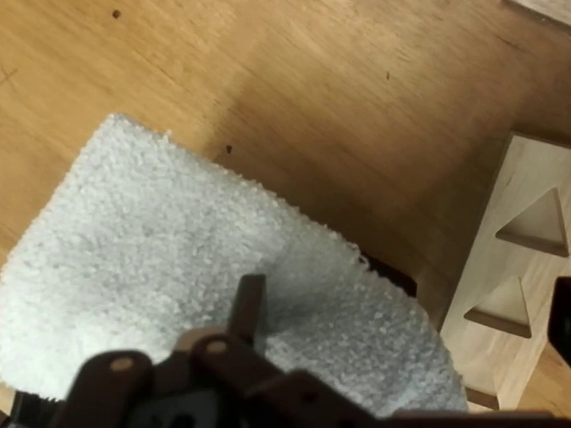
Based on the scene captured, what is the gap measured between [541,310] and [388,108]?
0.128 m

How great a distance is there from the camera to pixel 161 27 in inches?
11.25

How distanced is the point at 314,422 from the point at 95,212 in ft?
0.393

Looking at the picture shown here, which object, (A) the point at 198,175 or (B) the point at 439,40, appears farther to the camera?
(B) the point at 439,40

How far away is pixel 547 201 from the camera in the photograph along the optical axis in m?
0.248

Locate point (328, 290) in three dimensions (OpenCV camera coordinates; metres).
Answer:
(0.013, 0.023, 0.158)

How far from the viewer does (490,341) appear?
10.86 inches

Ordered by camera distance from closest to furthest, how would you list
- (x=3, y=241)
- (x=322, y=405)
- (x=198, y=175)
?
1. (x=322, y=405)
2. (x=198, y=175)
3. (x=3, y=241)

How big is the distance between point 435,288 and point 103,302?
0.187 meters

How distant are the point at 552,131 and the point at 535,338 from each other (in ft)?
0.347

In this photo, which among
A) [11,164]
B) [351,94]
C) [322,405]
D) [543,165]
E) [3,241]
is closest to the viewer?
[322,405]

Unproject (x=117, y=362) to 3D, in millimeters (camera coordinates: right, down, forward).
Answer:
(-33, 30, 107)

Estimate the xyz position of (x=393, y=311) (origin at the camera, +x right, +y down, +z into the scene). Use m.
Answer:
(0.032, 0.029, 0.157)

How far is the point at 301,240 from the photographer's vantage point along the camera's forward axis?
16.6 centimetres

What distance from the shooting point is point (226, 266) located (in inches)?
6.48

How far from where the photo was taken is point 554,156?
0.239 m

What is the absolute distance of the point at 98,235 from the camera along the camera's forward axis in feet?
0.573

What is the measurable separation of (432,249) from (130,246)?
0.560 ft

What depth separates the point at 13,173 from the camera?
34.3 centimetres

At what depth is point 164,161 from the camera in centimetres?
18.2

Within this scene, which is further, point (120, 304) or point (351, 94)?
point (351, 94)

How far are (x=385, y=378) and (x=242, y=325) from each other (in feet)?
0.165
